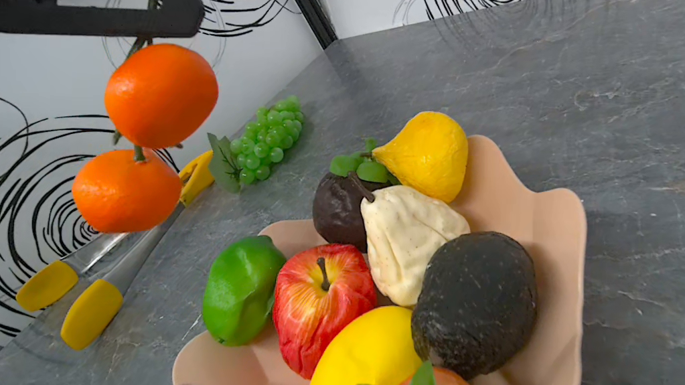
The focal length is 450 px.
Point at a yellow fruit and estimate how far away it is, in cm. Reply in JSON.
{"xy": [425, 155], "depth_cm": 27.8}
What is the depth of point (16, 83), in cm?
63.3
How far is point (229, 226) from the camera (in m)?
0.535
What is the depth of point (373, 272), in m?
0.270
